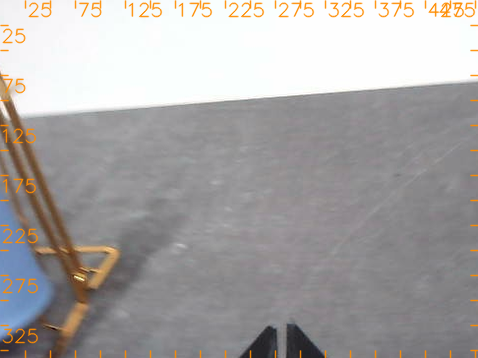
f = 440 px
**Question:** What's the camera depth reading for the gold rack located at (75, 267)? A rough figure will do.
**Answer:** ~12 inches

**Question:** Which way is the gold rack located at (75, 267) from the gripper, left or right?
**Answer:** left

